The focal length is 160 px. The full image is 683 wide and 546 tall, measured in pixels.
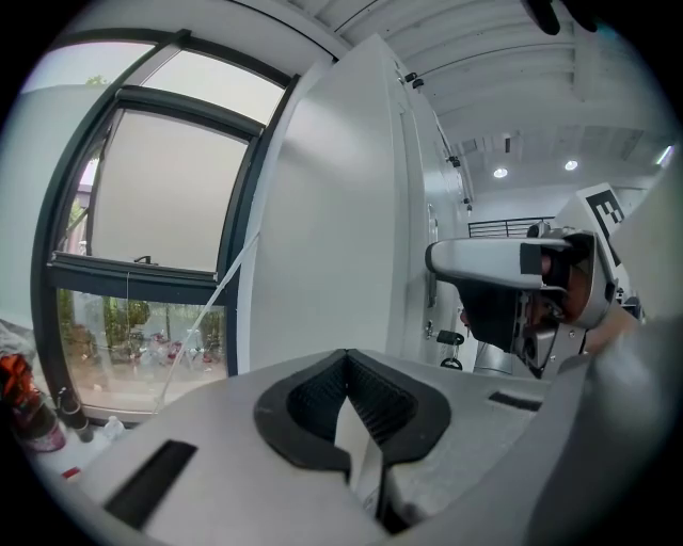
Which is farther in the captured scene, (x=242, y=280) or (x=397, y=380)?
(x=242, y=280)

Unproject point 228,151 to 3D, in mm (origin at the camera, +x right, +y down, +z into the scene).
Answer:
(-578, -615, 611)

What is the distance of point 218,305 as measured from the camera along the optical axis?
22.21 inches

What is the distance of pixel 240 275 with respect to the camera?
599mm

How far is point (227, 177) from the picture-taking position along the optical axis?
0.630 meters

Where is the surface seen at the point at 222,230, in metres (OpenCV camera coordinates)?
(-0.542, -0.186, 0.624)

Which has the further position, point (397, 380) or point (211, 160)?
point (211, 160)

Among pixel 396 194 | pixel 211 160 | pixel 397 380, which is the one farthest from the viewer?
pixel 211 160

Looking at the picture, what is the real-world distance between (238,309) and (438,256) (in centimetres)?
71.4

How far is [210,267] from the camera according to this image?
597mm

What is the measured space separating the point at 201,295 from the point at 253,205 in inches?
17.36

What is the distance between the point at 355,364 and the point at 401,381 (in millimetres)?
33

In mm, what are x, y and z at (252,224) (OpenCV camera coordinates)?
(-365, -193, 595)

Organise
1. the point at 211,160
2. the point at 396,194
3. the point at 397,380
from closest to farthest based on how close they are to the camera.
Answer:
the point at 397,380
the point at 396,194
the point at 211,160

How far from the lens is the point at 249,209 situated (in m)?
0.635

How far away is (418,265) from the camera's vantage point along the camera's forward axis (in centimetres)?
14.7

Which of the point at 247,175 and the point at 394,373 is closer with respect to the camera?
the point at 394,373

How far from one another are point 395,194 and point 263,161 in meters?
0.834

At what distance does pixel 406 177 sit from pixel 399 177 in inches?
0.60

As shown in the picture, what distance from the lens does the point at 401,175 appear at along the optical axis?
14.1cm

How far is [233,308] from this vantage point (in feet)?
1.955

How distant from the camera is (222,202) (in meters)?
0.628

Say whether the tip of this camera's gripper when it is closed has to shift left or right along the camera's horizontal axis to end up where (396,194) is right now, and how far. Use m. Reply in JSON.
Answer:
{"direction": "right", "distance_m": 0.041}

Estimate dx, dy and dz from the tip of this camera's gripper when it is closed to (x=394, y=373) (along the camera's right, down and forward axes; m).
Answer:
(0.020, 0.002, -0.034)

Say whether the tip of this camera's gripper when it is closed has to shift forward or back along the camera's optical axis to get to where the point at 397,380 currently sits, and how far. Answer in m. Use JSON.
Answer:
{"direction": "back", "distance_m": 0.040}

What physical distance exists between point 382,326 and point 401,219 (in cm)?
9.7

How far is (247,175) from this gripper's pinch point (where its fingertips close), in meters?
0.850
